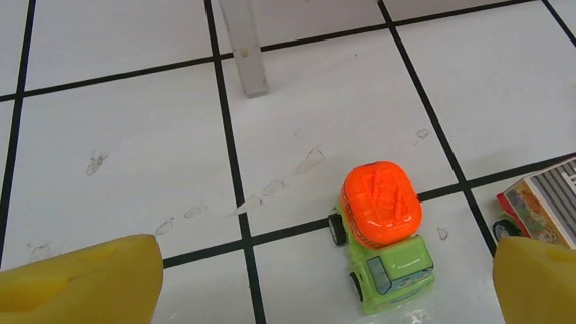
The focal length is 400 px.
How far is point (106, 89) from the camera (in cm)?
20.5
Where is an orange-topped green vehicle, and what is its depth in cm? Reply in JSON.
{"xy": [377, 214], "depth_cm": 14.1}
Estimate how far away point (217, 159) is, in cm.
18.6
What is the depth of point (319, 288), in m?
0.16
